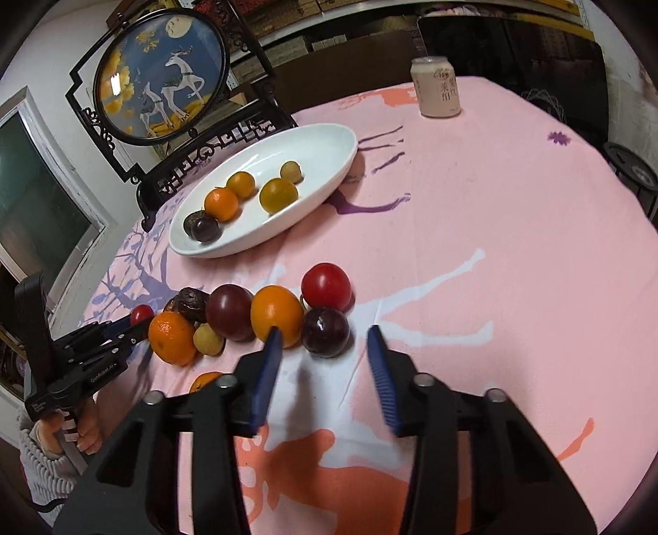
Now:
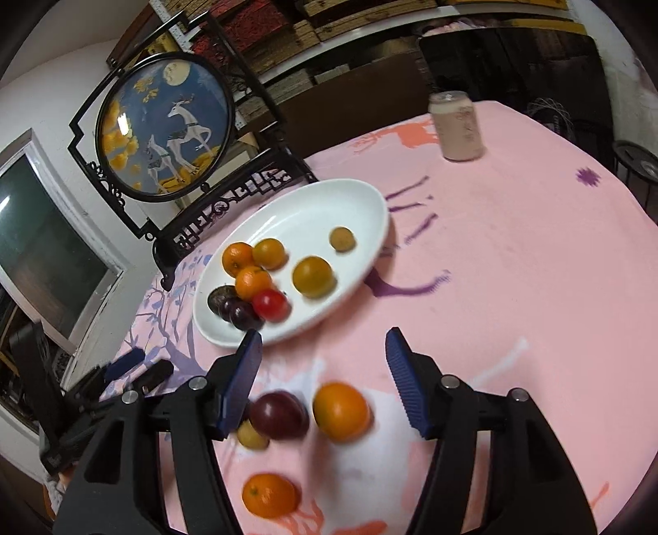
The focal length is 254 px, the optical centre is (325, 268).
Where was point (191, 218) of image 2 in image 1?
[176, 162]
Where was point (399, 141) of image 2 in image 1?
[382, 101]
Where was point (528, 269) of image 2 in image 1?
[488, 196]
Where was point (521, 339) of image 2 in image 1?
[478, 250]
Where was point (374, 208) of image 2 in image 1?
[347, 143]
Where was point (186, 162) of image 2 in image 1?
[177, 108]
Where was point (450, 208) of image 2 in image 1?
[419, 149]
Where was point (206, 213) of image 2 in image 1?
[191, 158]
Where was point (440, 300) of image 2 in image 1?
[399, 215]
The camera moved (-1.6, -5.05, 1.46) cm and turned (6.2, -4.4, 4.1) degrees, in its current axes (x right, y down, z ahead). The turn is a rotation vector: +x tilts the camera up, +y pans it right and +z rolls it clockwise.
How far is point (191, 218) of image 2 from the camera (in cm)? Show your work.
Same point in image 1: (176, 162)
Lens distortion: too large to triangulate
Depth ~ 47.5 cm
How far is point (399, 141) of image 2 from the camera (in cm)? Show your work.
Same point in image 1: (382, 101)
Lens distortion: too large to triangulate
Depth ~ 41.4 cm
